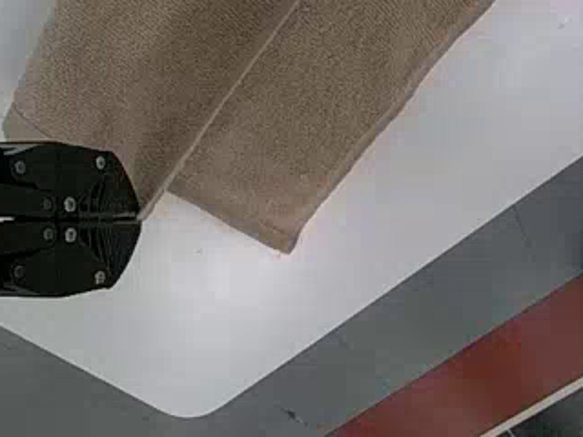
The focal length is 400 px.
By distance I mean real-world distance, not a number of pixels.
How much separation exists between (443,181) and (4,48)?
12.40 inches

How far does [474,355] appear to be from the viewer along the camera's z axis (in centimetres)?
194.2

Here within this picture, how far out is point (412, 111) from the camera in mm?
293

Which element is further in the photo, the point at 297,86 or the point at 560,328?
the point at 560,328

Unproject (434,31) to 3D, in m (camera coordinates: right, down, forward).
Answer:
(0.092, -0.121, 0.260)

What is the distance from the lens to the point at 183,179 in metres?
0.274

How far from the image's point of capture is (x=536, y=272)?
1.736 m

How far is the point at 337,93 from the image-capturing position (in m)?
0.267

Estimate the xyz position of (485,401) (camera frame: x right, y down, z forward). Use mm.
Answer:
(1046, 991, 2183)

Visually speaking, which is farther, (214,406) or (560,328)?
(560,328)

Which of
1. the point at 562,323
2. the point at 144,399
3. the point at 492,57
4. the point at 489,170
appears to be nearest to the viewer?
the point at 492,57

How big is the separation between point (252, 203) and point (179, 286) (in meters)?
0.095

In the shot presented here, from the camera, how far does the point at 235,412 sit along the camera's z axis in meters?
1.701

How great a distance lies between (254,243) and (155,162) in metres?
0.107

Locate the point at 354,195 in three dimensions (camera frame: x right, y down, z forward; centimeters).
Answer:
(4.9, -1.8, 31.7)

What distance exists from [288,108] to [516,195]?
0.223 metres

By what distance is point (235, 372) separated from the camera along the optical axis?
385mm

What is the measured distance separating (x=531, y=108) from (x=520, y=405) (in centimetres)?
254.0

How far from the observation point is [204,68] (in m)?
0.235

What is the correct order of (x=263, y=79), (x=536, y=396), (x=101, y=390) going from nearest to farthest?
1. (x=263, y=79)
2. (x=101, y=390)
3. (x=536, y=396)

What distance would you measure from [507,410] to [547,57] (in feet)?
8.367

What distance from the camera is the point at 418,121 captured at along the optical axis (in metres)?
0.297
